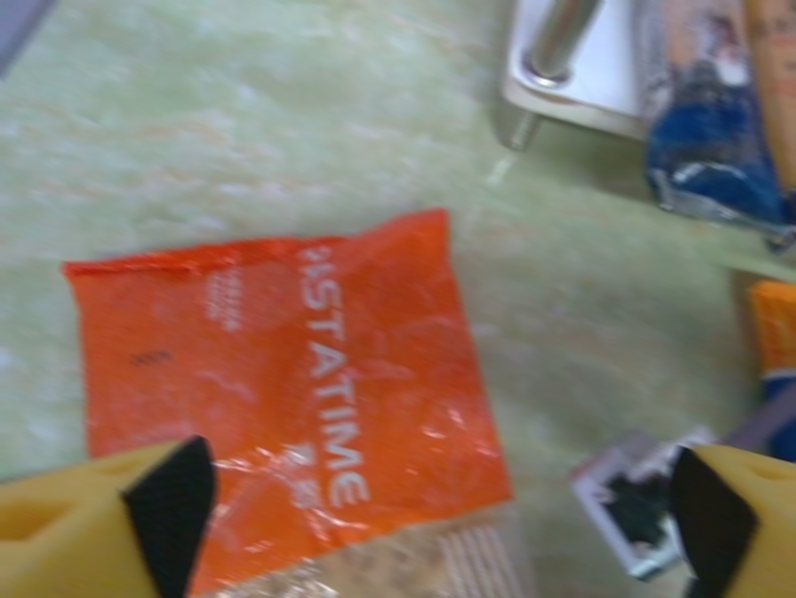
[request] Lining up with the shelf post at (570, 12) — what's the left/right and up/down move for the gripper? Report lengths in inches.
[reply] right: 2.4, up: 2.2
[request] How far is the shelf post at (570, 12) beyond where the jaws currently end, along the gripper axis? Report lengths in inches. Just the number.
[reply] 8.7
